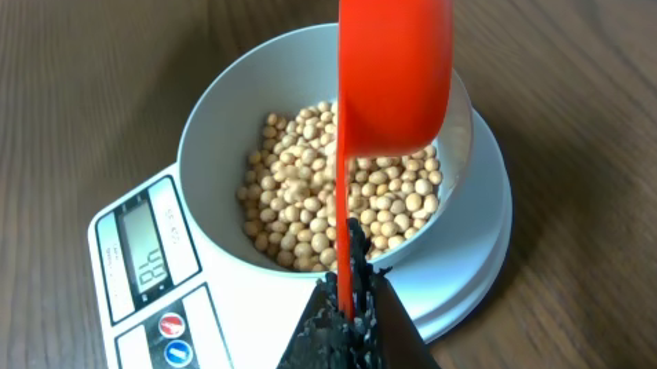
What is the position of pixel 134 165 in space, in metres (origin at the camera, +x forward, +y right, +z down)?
(0.303, -0.130, -0.013)

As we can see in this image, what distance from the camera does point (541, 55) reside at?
274 millimetres

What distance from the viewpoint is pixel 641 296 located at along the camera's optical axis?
0.200 metres

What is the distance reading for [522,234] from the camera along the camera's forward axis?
0.225 metres

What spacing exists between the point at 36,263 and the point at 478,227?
26.3 centimetres

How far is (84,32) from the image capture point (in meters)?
0.389

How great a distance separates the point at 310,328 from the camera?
0.260 ft

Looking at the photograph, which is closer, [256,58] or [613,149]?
[256,58]

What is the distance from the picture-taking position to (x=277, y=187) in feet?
0.689

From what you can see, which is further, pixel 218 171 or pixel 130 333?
pixel 130 333

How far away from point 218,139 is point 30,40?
1.029 feet

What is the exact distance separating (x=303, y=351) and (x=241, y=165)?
0.156m

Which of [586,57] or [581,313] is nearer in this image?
[581,313]

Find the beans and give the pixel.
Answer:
[327,194]

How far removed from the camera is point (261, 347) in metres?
0.204

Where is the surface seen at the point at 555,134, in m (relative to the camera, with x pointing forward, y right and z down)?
(0.247, 0.128, -0.028)

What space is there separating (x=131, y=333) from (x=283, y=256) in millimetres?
96

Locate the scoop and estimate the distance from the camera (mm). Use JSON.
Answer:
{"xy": [394, 44], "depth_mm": 110}

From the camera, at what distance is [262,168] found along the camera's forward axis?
21.9cm
